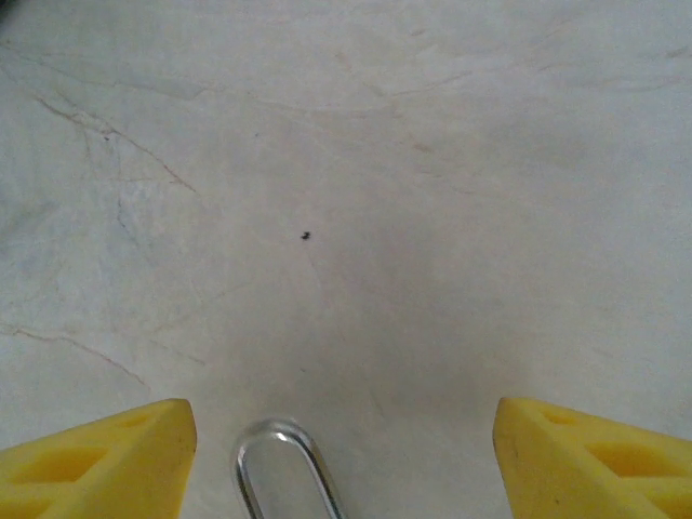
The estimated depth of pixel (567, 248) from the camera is 11 centimetres.
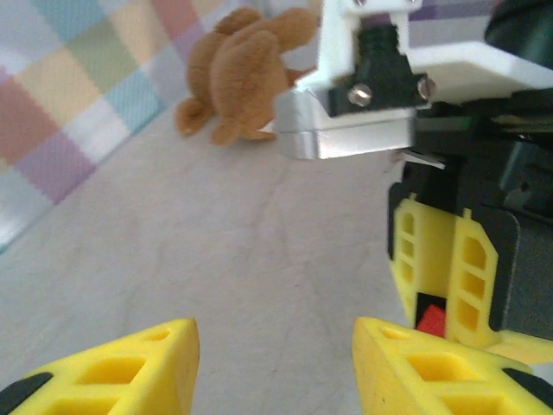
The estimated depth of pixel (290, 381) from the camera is 25 centimetres.
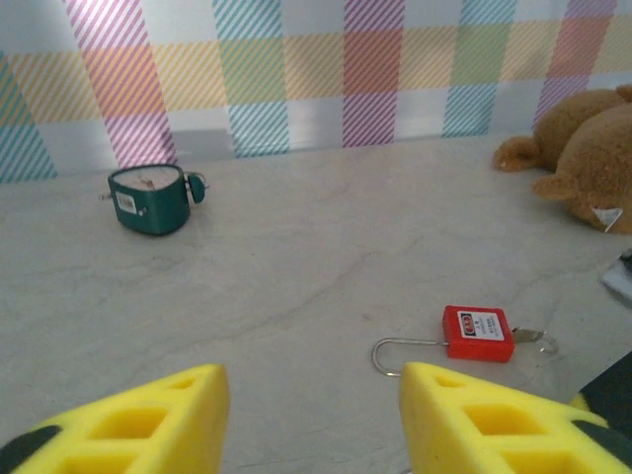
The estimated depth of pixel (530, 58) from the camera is 62 centimetres.
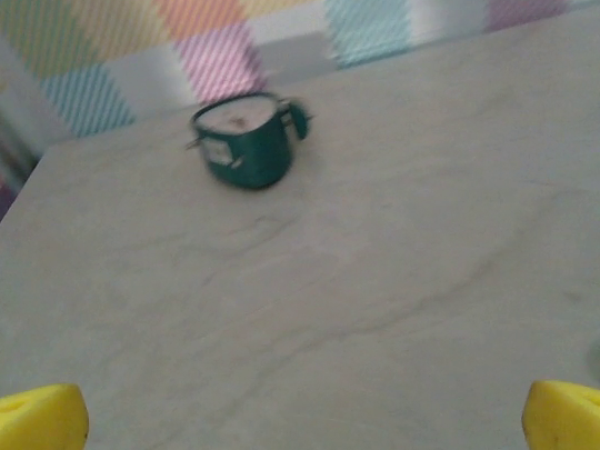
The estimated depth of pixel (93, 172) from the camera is 49 centimetres.
